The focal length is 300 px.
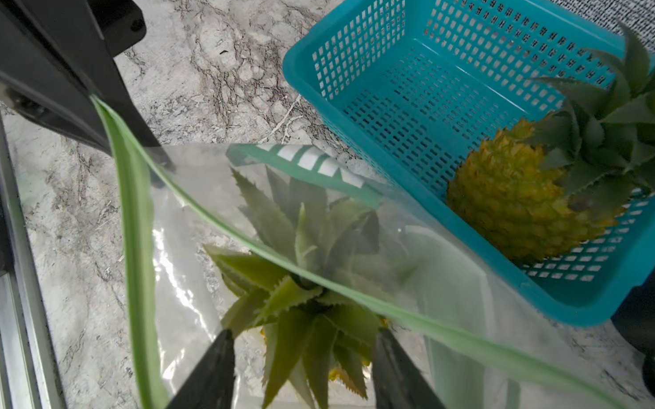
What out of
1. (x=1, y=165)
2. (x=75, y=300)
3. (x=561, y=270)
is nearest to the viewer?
(x=561, y=270)

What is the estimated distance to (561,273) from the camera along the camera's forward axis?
288mm

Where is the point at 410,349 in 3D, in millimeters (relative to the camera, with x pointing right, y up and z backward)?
(72, -119, -281)

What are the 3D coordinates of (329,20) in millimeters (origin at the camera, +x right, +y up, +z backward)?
(1, 206, -340)

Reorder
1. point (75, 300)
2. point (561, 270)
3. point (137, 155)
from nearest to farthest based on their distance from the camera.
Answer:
point (137, 155)
point (561, 270)
point (75, 300)

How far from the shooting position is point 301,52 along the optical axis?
1.070 ft

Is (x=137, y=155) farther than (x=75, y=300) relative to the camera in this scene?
No

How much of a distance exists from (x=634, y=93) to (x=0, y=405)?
0.613 meters

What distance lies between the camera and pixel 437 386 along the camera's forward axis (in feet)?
0.445

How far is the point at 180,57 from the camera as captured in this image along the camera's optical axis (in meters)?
0.470

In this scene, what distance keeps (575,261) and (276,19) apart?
508 mm

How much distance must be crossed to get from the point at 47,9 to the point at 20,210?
466mm

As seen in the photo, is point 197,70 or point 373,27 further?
point 197,70

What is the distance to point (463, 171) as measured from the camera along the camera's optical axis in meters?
0.308

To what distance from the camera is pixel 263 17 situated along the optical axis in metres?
0.494

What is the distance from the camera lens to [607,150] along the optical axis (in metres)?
0.180

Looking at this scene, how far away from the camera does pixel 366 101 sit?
0.425m

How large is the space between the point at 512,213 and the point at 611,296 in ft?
0.271

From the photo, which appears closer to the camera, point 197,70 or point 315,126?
point 315,126

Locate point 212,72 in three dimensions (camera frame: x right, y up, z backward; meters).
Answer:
(-0.189, 0.202, -0.457)

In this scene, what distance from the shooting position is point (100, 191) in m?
0.395

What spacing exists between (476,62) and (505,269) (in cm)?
29.4

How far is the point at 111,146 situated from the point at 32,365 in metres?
0.406
